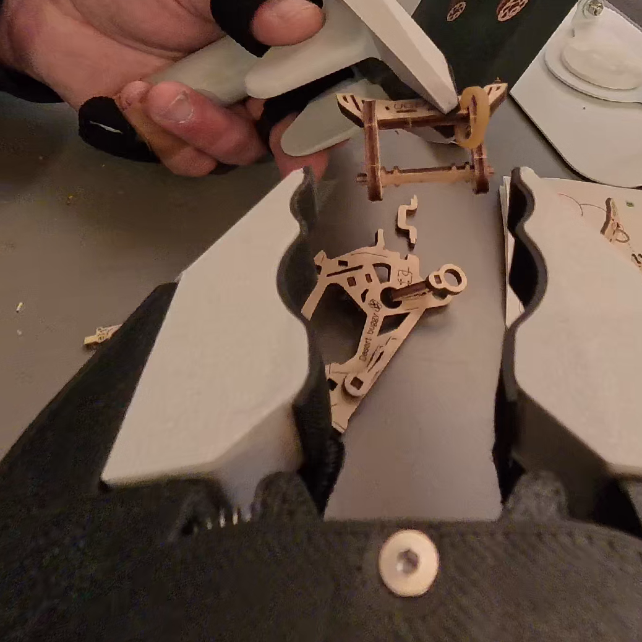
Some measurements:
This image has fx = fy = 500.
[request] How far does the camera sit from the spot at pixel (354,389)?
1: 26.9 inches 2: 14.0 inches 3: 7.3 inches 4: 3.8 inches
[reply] 3: 7.3 inches
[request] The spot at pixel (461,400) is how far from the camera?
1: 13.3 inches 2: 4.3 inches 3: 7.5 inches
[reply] 3: 7.5 inches
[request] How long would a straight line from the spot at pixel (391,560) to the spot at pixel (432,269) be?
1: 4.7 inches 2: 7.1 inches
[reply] 2: 7.1 inches
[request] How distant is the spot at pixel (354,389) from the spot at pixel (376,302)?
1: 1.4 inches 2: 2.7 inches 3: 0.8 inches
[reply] 1: 1.4 inches
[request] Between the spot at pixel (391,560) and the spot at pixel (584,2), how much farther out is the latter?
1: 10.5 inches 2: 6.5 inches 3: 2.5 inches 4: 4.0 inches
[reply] 1: 10.5 inches
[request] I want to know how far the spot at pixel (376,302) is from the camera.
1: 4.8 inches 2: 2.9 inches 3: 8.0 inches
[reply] 3: 8.0 inches
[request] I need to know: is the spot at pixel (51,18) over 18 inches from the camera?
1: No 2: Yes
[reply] 1: No
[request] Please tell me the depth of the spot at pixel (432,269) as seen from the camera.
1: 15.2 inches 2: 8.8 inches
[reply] 2: 8.8 inches
